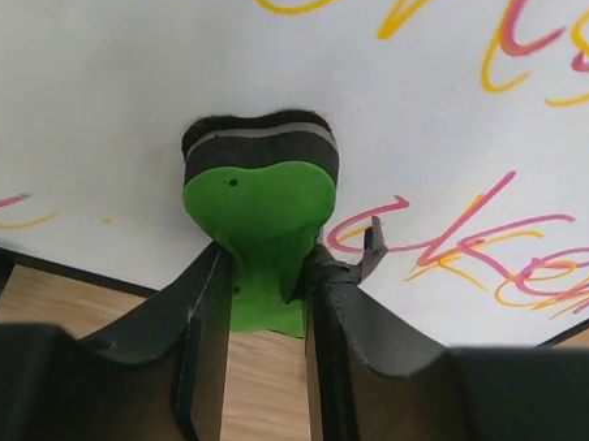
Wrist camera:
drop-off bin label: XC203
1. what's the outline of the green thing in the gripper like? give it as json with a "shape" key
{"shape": "rounded and wavy, pinched in at the middle"}
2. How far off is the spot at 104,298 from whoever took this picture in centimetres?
18.9 cm
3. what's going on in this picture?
a dark gripper is holding a green and black eraser over a whiteboard with pink and yellow handwriting on it.
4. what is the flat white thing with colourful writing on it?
it's a whiteboard.
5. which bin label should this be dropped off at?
bin XC203
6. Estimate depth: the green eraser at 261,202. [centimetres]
11.9 cm
